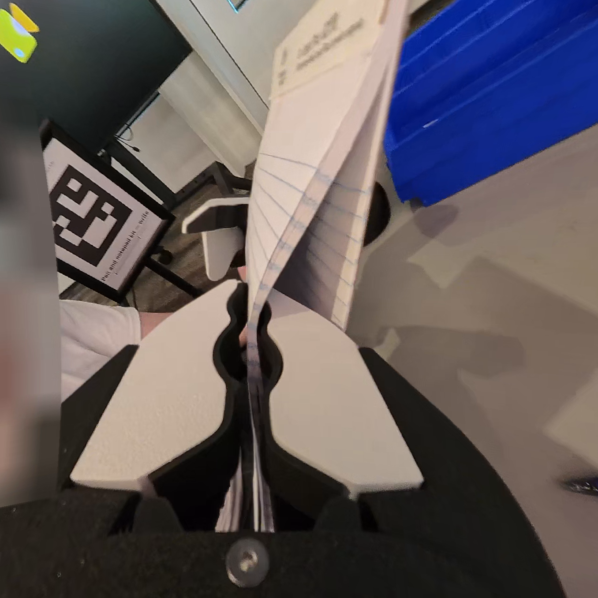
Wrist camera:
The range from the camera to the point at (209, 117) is 260 centimetres.
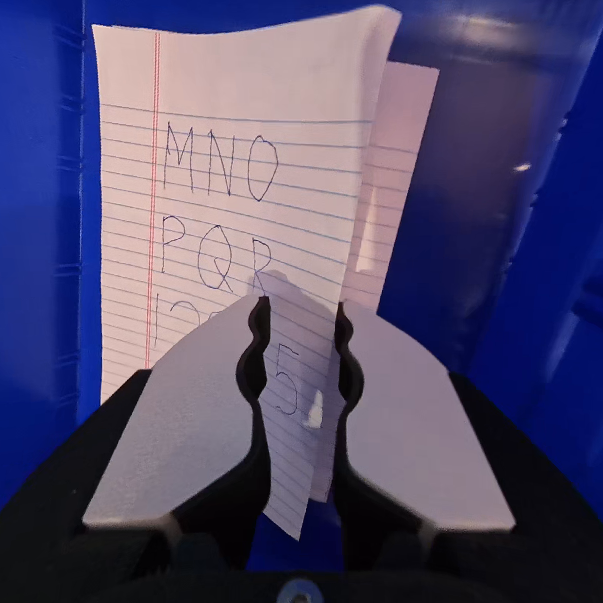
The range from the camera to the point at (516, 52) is 13 centimetres.
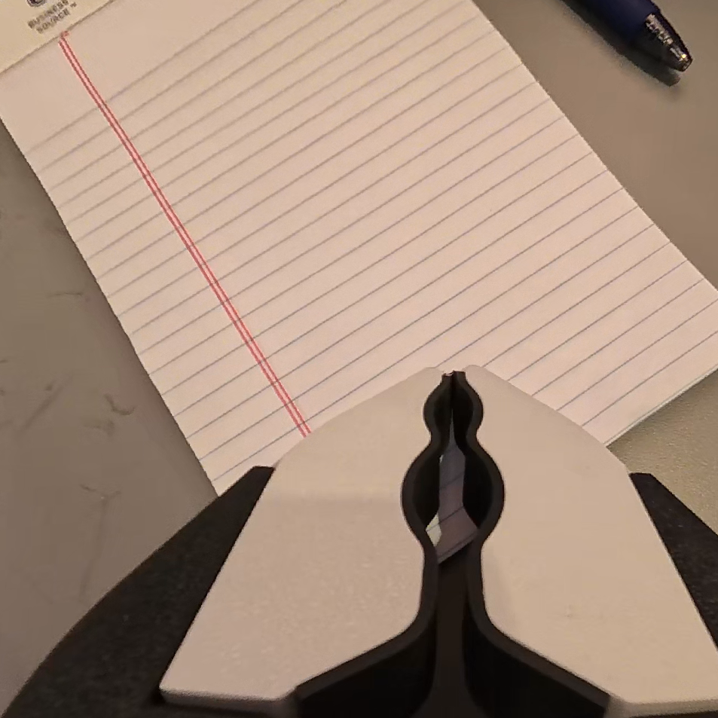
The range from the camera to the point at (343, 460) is 10 centimetres.
